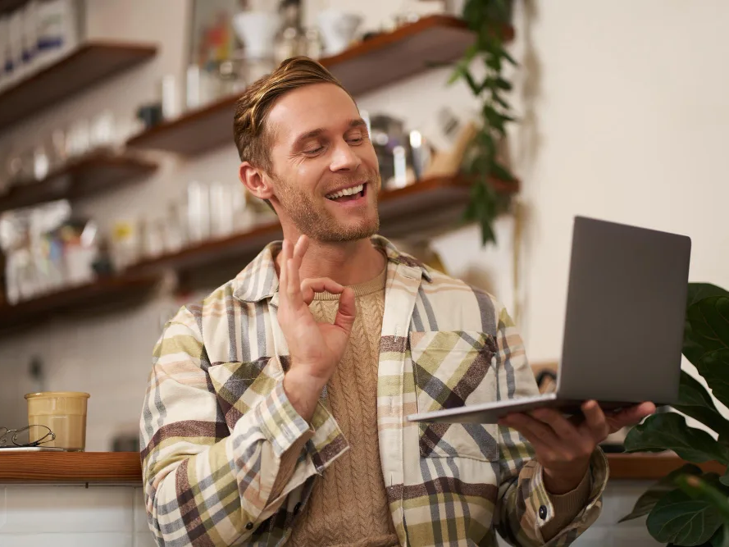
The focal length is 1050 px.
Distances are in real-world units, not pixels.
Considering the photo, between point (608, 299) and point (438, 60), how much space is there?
1.98 meters

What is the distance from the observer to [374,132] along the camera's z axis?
3.22 metres

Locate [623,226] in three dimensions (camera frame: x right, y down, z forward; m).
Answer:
(0.36, -0.06, 1.44)

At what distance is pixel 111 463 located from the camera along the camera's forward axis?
184 cm

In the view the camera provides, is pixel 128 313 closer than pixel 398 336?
No

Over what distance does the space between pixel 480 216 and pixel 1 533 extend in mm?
1596

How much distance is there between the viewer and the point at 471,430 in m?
1.88

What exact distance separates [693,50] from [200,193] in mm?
1992

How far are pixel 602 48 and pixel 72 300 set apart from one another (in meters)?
2.90

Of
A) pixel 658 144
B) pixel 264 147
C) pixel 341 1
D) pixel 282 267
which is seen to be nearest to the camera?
pixel 282 267

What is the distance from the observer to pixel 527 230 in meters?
3.07

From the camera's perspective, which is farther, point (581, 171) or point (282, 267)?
point (581, 171)

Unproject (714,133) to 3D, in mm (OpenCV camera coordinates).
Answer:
(857, -343, 2569)

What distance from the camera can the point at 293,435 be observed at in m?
1.59

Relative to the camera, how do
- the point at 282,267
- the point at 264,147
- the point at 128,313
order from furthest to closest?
the point at 128,313
the point at 264,147
the point at 282,267

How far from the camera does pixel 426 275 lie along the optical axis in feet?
6.63

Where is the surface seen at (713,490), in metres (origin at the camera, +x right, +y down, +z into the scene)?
(0.36, 0.23, 1.09)

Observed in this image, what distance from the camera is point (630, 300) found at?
148 centimetres

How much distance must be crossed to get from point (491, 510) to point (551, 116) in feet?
4.86

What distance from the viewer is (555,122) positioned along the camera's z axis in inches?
119

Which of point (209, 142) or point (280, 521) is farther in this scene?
point (209, 142)

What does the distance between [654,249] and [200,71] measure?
2880 millimetres

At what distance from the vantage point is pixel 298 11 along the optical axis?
380 centimetres
